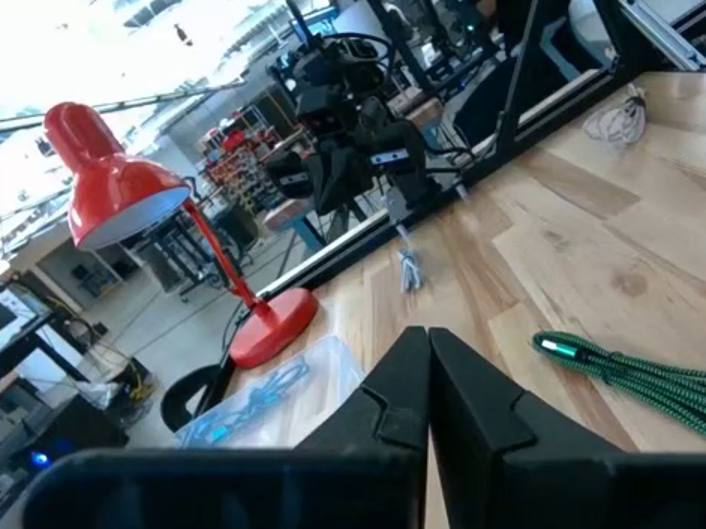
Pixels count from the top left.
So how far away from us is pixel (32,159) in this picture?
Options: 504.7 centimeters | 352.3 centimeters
504.7 centimeters
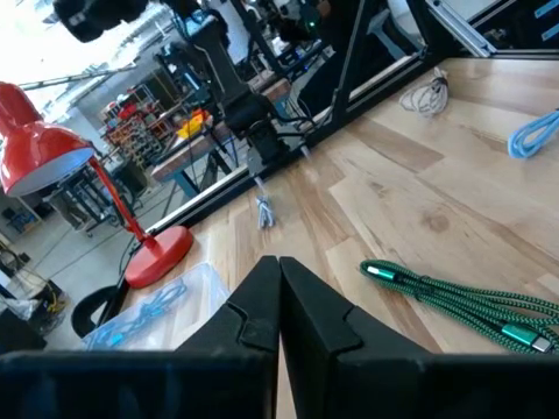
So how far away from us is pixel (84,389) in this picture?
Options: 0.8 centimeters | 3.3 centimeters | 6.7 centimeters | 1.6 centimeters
3.3 centimeters
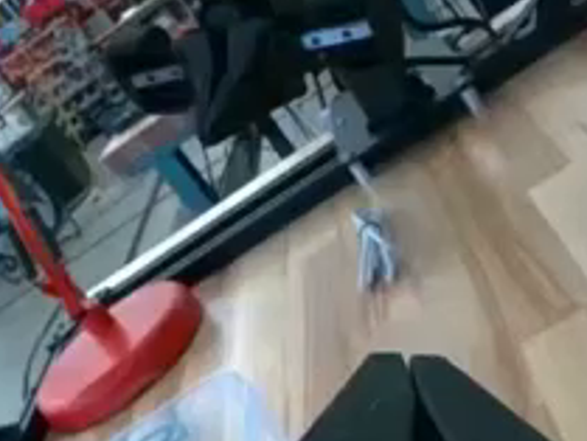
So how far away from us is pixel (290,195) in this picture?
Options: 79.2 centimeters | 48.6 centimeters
79.2 centimeters
